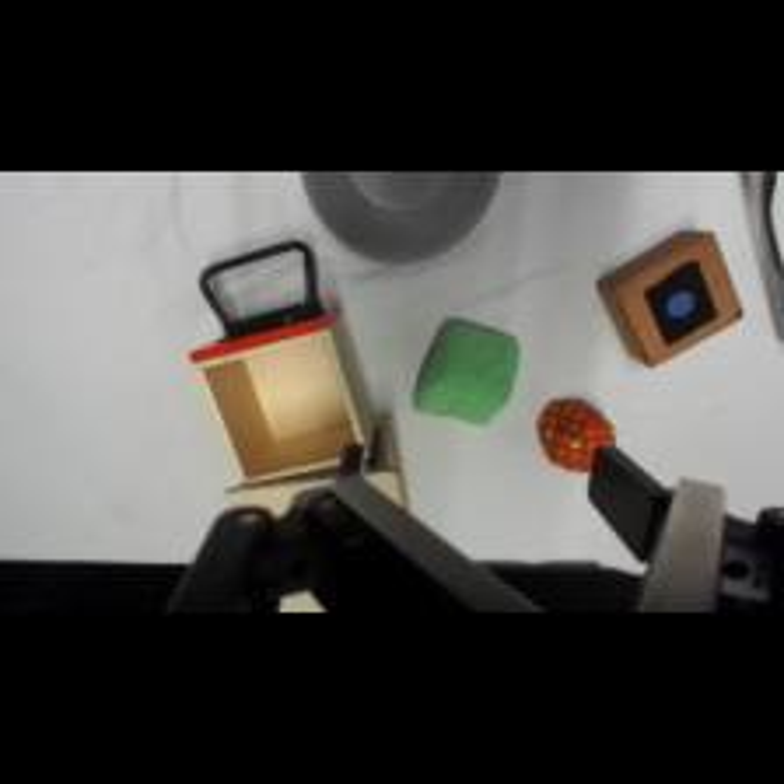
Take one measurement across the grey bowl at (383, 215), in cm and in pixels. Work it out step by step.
Real span ≈ 12.8 cm
Edges: (323, 217), (481, 217)
Span in pixels = 481 − 323 = 158 px
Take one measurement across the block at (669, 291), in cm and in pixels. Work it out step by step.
Real span ≈ 9.4 cm
Edges: (648, 254), (698, 342)
Span in pixels = √((698 − 648)² + (342 − 254)²) = 101 px
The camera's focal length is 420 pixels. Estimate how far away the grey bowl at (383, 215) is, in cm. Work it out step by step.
Distance from the camera = focal length × real span ÷ span in pixels = 420 × 12.8 ÷ 158 = 34.0 cm
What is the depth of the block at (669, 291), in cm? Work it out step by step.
Distance from the camera = focal length × real span ÷ span in pixels = 420 × 9.4 ÷ 101 = 39.1 cm
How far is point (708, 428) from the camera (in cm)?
45.9
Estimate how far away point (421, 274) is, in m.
0.398
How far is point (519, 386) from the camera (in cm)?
44.0
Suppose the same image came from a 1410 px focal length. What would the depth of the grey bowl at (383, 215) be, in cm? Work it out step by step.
Distance from the camera = focal length × real span ÷ span in pixels = 1410 × 12.8 ÷ 158 = 114.2 cm
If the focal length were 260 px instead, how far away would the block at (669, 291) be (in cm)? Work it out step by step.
Distance from the camera = focal length × real span ÷ span in pixels = 260 × 9.4 ÷ 101 = 24.2 cm
